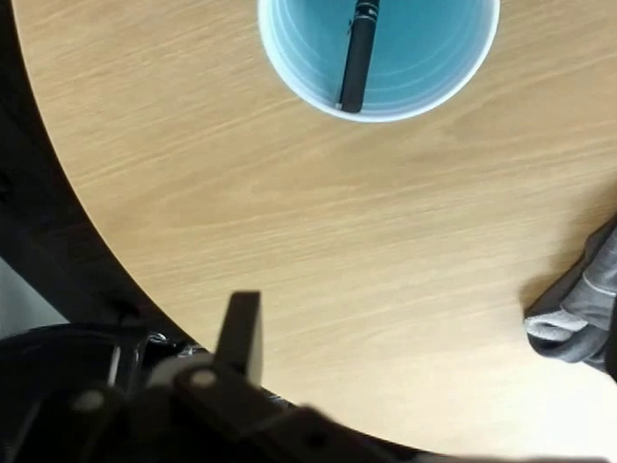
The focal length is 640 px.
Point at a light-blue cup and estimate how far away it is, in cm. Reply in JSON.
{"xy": [437, 20], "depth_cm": 30.2}
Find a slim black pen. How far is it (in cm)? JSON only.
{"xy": [363, 27], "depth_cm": 28.9}
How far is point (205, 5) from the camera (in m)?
0.379
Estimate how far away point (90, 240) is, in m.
1.506
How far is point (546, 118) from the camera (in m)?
0.420
